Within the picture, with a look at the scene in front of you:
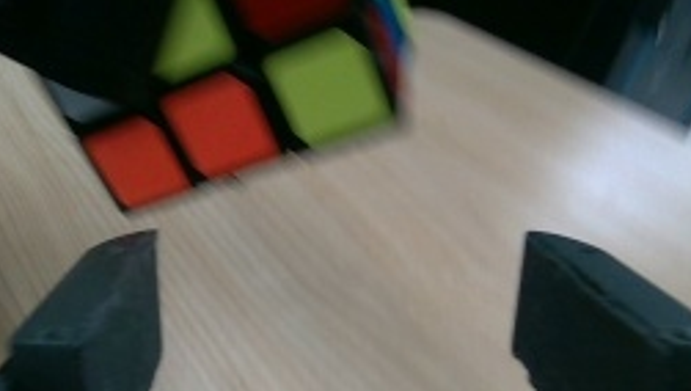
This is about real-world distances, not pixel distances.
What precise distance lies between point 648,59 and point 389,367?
4.828 feet

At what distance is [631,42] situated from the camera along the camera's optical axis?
1.35m

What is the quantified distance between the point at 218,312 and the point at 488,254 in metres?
0.13

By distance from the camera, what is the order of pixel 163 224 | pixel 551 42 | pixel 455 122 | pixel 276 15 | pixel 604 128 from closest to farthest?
pixel 276 15 → pixel 163 224 → pixel 455 122 → pixel 604 128 → pixel 551 42

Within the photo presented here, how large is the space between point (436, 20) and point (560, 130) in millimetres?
229

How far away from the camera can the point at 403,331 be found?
0.23m

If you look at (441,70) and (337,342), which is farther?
(441,70)

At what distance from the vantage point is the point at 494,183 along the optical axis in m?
0.34

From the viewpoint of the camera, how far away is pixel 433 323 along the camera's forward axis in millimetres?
234

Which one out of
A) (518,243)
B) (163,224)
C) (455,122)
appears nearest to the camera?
(163,224)

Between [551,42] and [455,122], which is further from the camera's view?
[551,42]

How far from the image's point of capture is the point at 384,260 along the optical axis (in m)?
0.26

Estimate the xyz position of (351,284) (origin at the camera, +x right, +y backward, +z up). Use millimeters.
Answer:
(2, -243, -37)

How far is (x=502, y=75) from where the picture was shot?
0.50 meters

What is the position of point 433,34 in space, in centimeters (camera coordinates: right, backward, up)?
(7.9, -56.5, 14.6)

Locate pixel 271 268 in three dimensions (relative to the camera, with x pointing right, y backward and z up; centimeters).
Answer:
(-3.0, -24.1, -3.0)

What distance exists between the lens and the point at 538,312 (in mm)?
97

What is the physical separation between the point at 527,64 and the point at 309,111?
0.48m

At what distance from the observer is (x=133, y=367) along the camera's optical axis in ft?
0.26

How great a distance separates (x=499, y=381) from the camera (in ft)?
0.70

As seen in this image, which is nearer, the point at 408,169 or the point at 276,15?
the point at 276,15

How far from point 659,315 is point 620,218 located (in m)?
0.28

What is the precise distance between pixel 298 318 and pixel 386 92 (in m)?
0.14
